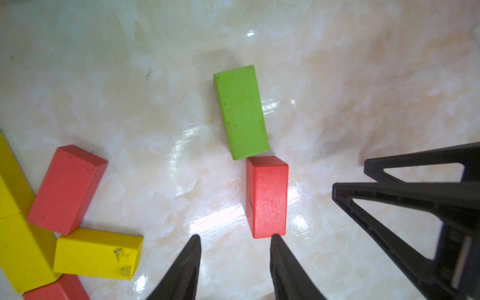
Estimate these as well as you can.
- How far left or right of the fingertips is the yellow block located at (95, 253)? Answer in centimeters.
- 11.6 cm left
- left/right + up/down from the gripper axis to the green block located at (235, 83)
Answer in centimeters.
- 0.1 cm left, then 7.2 cm up
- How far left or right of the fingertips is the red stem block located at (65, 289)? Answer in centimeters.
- 14.4 cm left
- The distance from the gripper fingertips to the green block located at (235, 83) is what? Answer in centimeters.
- approximately 9.4 cm
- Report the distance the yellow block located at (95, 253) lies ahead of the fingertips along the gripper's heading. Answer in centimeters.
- approximately 2.3 cm
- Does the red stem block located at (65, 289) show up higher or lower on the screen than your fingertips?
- lower
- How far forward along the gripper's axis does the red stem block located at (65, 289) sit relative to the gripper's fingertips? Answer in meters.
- approximately 0.013 m
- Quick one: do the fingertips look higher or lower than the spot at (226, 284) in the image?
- higher
